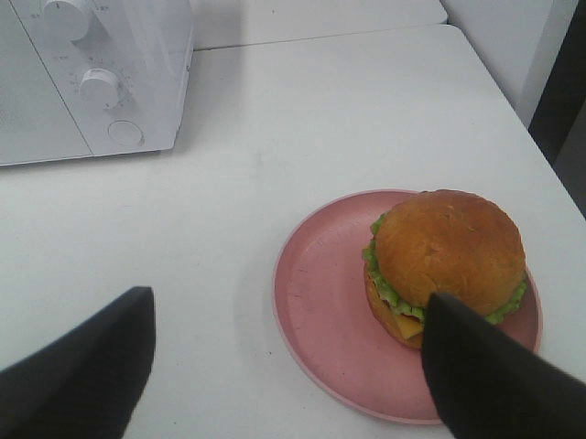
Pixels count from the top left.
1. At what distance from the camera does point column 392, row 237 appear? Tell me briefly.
Around 0.327 metres.
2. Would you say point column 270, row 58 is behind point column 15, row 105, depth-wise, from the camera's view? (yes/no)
yes
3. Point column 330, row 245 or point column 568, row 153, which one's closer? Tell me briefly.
Should be point column 330, row 245.
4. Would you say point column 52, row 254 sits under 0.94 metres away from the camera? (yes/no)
yes
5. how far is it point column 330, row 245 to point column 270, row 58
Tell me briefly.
The distance is about 0.359 metres.
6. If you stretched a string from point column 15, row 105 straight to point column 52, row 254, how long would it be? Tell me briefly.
0.158 metres or so.
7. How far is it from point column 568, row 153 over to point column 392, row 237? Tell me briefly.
My estimate is 1.063 metres.
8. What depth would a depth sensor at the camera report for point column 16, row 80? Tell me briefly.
The camera is 0.450 metres from point column 16, row 80.
